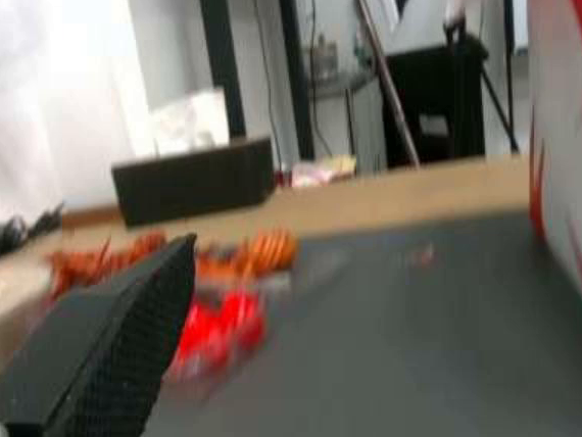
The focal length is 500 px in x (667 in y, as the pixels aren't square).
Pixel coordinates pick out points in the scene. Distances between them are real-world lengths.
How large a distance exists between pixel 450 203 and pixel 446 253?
0.469 ft

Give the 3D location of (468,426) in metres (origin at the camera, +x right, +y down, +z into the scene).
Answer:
(0.091, 0.080, 0.244)

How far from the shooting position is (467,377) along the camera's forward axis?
27.9 centimetres

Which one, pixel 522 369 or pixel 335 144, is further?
pixel 335 144

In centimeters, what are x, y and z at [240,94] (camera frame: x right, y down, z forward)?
(-9.6, -18.4, 101.0)

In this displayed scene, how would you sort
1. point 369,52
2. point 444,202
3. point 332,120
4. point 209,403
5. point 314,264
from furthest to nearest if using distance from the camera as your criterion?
point 369,52 > point 332,120 > point 444,202 > point 314,264 > point 209,403

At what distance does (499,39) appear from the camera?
7.857 ft

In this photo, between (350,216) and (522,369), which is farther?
(350,216)

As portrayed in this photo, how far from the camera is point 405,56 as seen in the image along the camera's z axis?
103.43 inches

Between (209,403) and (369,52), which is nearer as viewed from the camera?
(209,403)

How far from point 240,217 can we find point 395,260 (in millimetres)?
326

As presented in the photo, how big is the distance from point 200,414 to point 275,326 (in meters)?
0.096

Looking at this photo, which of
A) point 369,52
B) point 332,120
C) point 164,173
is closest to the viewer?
point 164,173

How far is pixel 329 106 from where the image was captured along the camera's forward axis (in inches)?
74.05

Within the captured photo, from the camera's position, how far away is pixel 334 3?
271.1 centimetres

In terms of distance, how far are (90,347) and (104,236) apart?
0.784m

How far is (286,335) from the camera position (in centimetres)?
38.2

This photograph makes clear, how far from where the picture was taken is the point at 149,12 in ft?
2.980

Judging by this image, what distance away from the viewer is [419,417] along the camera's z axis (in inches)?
10.25

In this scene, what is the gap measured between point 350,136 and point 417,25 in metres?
1.038

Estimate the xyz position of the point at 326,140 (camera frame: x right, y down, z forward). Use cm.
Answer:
(13.7, -21.8, 187.3)

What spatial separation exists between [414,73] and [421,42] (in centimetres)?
14.6

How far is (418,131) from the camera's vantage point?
2702 mm
